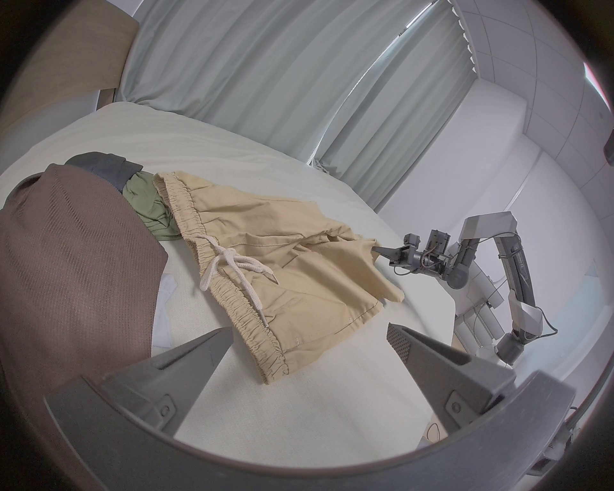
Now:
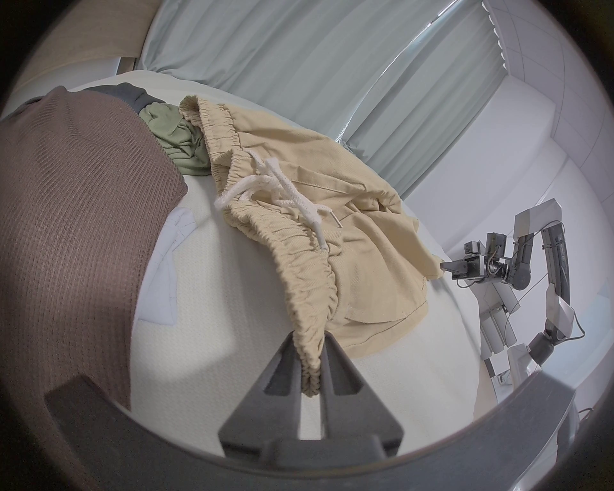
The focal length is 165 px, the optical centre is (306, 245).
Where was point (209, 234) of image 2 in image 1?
[186, 290]
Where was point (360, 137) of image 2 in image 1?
[332, 155]
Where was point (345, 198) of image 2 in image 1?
[290, 245]
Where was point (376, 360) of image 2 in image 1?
[305, 369]
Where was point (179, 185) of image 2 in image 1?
[162, 257]
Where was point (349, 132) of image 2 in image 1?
[321, 151]
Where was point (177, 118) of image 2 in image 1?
[152, 193]
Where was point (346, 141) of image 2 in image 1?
[319, 160]
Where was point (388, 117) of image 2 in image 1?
[358, 134]
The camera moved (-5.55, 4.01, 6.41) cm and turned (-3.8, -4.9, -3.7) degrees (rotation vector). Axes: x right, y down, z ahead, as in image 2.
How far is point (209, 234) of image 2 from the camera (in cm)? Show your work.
Match in image 1: (186, 290)
Lens distortion: too large to triangulate
Depth ≈ 11.3 cm
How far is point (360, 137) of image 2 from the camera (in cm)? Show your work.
Match in image 1: (332, 155)
Lens distortion: too large to triangulate
Depth ≈ 119.4 cm
